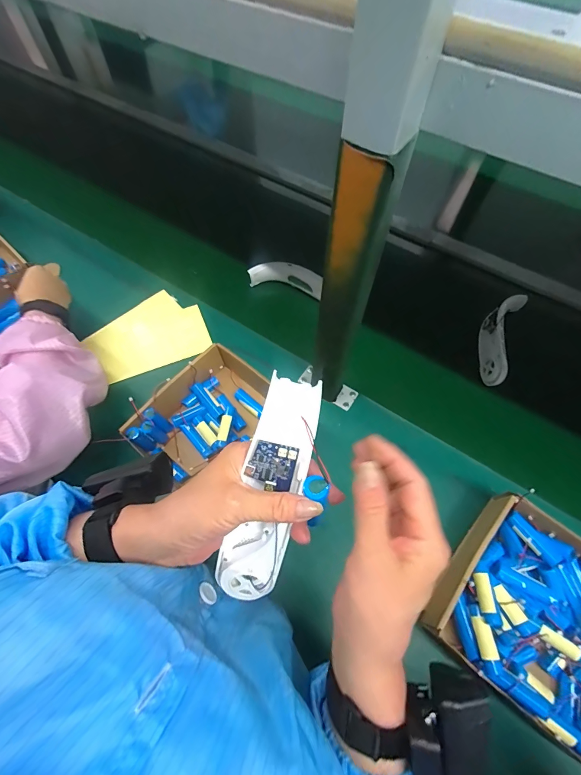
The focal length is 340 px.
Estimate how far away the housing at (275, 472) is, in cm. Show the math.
Opposite edges: (299, 382), (239, 600)
Real span ≈ 17.6 cm
Span in the image = √((299 − 239)² + (600 − 382)²) = 226 px
Distance from the camera = focal length × real span ÷ span in the image = 340 × 17.6 ÷ 226 = 26.5 cm
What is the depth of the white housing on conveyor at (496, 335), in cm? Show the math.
Opposite edges: (511, 295), (486, 387)
Real span ≈ 15.9 cm
Span in the image = √((511 − 486)² + (387 − 295)²) = 95 px
Distance from the camera = focal length × real span ÷ span in the image = 340 × 15.9 ÷ 95 = 56.9 cm
